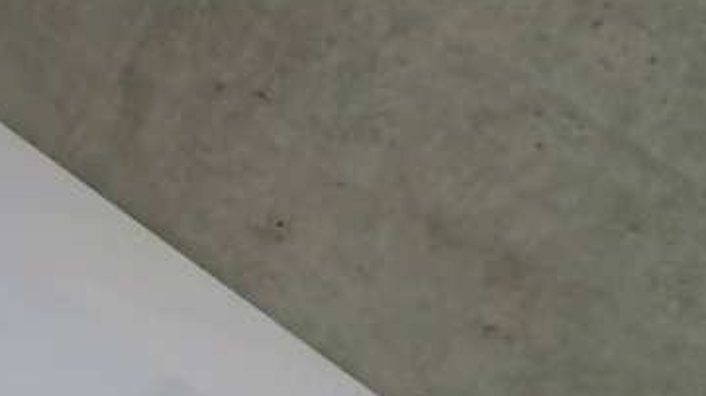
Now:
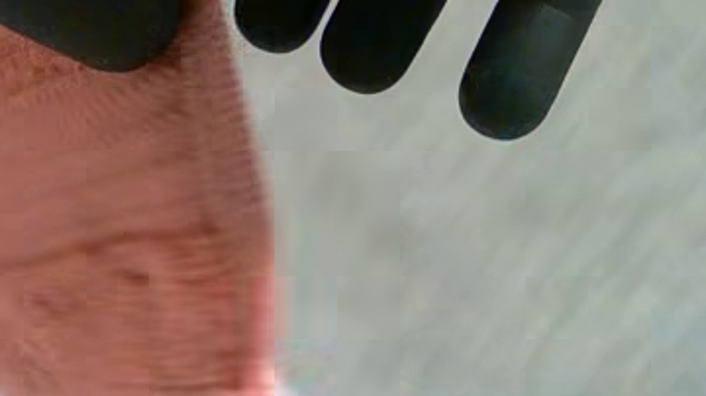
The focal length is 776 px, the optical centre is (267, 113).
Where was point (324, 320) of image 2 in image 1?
[462, 363]
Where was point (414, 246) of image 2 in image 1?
[527, 276]
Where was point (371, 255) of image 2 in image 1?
[490, 294]
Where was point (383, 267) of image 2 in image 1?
[503, 302]
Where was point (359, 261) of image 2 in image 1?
[480, 302]
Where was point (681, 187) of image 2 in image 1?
out of view
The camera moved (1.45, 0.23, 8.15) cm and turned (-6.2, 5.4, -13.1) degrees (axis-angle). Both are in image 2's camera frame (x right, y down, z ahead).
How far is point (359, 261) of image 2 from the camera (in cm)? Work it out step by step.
Same point in image 1: (480, 302)
Lens distortion: small
Corrected for the turn = (480, 302) rotated by (6.2, -5.4, 13.1) degrees = (363, 246)
Disparity in y = 246 - 261 = -15 px
Pixels from centre = 246 - 113 = 133 px
Depth = (focal length × move down - pixels from centre × move ahead) / disparity = (776 × 0.23 - 133 × 8.15) / (-15) = (178.48 - 1083.95) / (-15) = -905.47 / (-15) = 60.4 cm
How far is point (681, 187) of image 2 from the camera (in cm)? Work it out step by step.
Same point in image 1: out of view, so can't triangulate
Depth ≈ 55.0 cm
